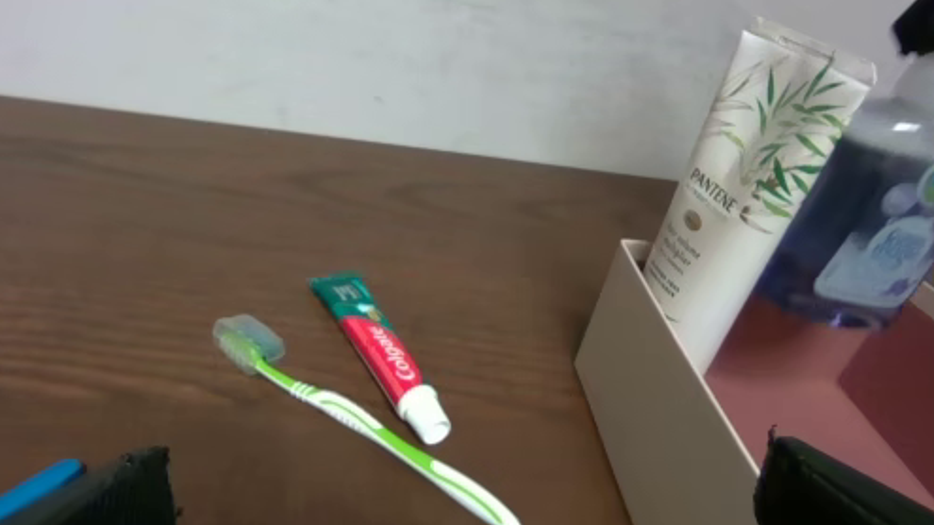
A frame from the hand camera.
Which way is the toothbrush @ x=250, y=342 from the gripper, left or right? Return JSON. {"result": "left"}
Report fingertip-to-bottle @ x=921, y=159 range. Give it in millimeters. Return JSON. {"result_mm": 255}
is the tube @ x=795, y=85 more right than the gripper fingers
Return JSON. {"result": true}
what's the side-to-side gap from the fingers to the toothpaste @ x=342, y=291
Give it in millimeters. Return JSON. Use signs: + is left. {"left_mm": 68}
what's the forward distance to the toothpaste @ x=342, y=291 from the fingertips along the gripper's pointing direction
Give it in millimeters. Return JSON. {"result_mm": 256}
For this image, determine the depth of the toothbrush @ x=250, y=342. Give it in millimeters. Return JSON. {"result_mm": 324}
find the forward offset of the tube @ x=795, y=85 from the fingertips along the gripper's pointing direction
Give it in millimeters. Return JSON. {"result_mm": 171}
